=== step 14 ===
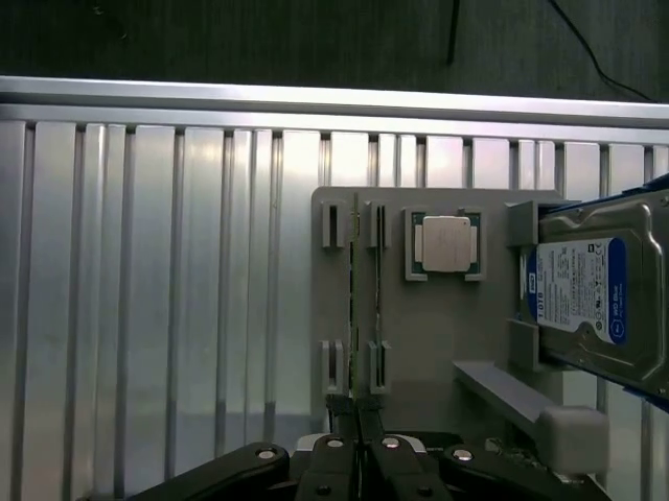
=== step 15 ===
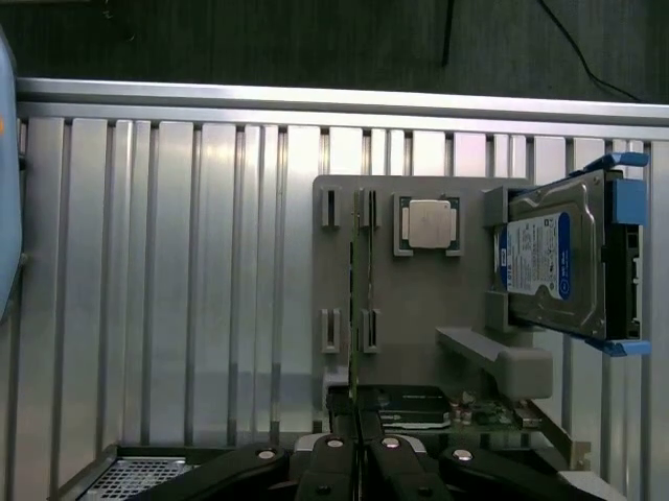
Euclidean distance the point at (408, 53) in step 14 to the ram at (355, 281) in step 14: 1113 millimeters
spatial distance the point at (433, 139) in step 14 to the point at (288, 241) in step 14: 148 millimeters
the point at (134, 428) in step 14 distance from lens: 327 millimeters
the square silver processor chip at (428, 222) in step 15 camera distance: 368 millimeters
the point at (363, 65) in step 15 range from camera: 1263 millimeters
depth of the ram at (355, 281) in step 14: 327 millimeters
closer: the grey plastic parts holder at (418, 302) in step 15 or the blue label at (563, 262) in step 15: the blue label
